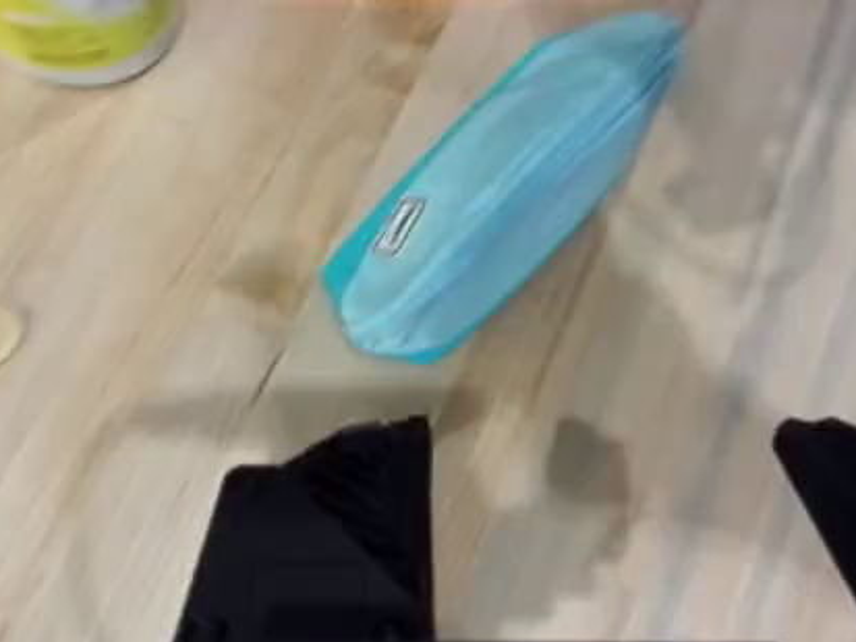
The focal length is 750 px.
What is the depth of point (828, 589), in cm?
41.8
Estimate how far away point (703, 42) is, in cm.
47.1
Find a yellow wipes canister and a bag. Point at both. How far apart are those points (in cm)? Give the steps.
Yellow wipes canister: pixel (83, 42), depth ~ 36.7 cm
Bag: pixel (527, 164), depth ~ 33.0 cm
Offset in the image plane ~ 22.2 cm
Depth offset = 36.7 - 33.0 = 3.7 cm
Straight-line distance = sqrt(offset in the image plane**2 + depth offset**2) = sqrt(22.2**2 + 3.7**2) = 22.5 cm
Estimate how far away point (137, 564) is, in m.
0.370
